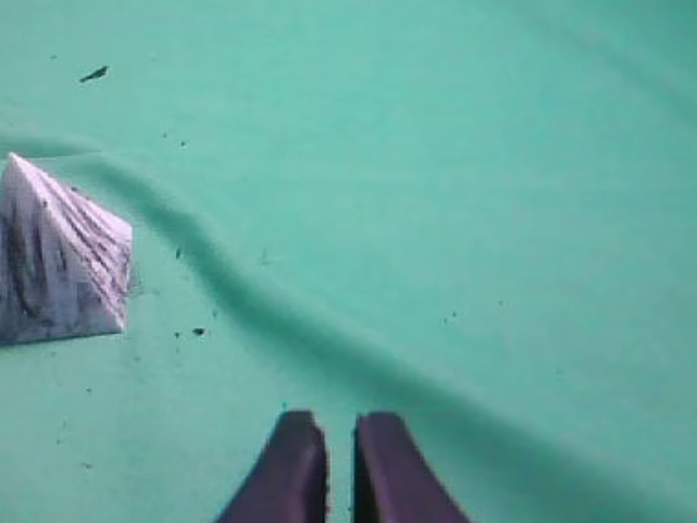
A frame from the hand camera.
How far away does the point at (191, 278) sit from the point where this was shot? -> 0.35m.
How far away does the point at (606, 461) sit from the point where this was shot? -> 0.28m.
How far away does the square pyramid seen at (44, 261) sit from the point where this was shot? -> 0.32m.
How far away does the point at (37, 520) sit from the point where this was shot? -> 0.27m.
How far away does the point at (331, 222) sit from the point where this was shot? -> 0.37m.
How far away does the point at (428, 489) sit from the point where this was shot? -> 0.09m.
